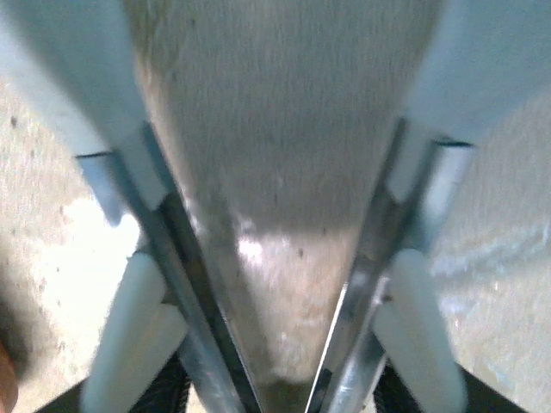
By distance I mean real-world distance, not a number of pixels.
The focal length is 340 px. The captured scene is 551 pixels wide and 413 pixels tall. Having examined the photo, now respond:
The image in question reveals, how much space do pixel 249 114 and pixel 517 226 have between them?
0.070 metres

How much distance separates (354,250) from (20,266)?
8.9 centimetres

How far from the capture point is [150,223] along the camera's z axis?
2.62 inches

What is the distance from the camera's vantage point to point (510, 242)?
8.4 centimetres

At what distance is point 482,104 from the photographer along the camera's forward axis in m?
0.068

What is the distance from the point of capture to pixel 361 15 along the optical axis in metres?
0.061

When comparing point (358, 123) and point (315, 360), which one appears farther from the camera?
point (315, 360)

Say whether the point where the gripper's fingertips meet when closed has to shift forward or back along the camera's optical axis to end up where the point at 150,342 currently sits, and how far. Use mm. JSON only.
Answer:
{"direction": "back", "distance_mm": 36}

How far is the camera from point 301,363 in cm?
10.8

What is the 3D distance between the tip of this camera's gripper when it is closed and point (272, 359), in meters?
0.020

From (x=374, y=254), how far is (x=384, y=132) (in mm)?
29

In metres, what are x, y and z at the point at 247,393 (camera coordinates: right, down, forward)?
(-0.009, 0.060, 0.106)

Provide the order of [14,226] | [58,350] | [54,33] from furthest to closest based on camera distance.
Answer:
[58,350]
[14,226]
[54,33]

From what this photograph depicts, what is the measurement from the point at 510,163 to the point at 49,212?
109mm

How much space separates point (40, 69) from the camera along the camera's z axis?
0.208 ft

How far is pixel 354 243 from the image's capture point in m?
0.085

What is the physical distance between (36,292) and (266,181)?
74mm

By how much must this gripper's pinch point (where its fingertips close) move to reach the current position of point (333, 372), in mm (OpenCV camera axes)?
(16, 19, 6)

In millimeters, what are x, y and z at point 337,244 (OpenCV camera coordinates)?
(16, 10, 85)

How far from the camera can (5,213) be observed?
82 mm

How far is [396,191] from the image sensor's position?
0.245 ft

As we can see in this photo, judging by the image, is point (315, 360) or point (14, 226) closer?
point (14, 226)

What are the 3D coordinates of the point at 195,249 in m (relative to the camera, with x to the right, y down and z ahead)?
(-0.020, 0.011, 0.083)

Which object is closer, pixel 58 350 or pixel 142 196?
pixel 142 196

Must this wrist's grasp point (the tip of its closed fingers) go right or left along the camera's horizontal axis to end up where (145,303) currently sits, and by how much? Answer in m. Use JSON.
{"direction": "left", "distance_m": 0.025}

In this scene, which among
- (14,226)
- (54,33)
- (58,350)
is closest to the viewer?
(54,33)

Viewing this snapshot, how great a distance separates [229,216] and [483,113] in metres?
0.060
